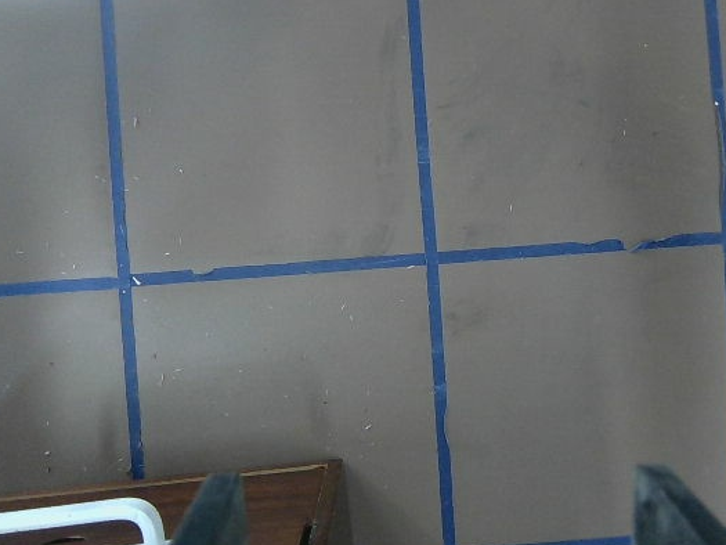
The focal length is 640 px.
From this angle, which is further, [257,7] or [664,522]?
[257,7]

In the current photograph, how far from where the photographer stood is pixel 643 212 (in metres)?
0.51

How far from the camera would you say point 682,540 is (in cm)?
12.0

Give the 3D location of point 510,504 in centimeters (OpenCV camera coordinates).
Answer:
(11.9, 18.6, 51.8)

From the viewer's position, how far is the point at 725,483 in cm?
51.3

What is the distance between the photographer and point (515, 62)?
0.50 meters

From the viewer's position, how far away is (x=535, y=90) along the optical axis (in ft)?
1.65

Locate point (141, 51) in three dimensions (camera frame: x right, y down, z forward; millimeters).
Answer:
(-175, -175, 510)

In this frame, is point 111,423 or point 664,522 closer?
point 664,522

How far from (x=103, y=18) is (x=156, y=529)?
1.255 ft

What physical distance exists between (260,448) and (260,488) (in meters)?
0.04

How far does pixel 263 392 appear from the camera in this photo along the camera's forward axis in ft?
1.70

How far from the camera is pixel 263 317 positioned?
20.34 inches

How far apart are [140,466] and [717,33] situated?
577mm

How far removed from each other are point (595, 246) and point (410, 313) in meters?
0.16

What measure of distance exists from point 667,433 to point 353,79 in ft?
1.25

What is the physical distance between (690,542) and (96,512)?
362 mm

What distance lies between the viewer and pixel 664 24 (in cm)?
49.9

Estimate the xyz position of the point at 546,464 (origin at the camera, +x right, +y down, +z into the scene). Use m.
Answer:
(0.148, 0.154, 0.516)

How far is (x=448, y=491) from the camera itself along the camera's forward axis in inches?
20.44

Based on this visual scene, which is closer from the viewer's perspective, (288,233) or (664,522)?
(664,522)
